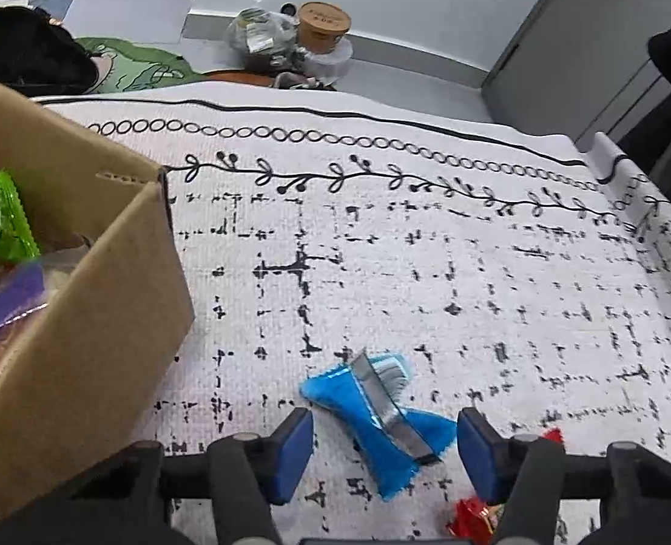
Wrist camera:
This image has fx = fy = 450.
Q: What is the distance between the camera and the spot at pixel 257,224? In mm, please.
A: 226
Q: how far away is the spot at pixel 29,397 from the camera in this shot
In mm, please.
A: 86
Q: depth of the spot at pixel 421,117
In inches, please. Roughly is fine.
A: 13
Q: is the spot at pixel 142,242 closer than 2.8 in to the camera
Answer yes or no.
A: No
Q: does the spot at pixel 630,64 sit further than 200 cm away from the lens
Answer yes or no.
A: No
